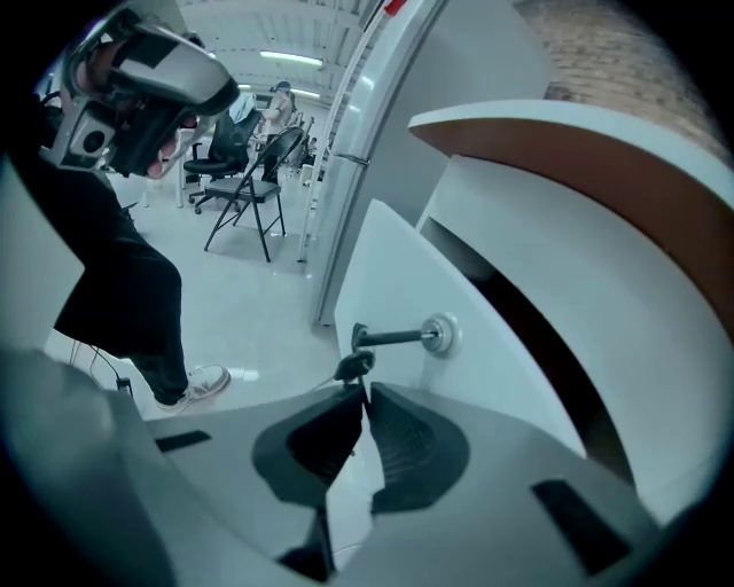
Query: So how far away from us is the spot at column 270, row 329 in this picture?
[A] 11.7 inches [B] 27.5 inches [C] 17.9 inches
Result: B
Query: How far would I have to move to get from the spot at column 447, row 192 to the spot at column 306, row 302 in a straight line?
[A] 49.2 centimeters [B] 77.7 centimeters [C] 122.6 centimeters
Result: B
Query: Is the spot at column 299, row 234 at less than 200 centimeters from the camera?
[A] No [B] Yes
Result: B
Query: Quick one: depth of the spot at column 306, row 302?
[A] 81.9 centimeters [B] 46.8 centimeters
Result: A
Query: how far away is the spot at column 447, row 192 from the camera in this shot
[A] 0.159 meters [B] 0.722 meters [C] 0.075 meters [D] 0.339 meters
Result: A
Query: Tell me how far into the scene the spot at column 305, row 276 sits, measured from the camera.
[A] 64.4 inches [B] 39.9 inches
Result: B
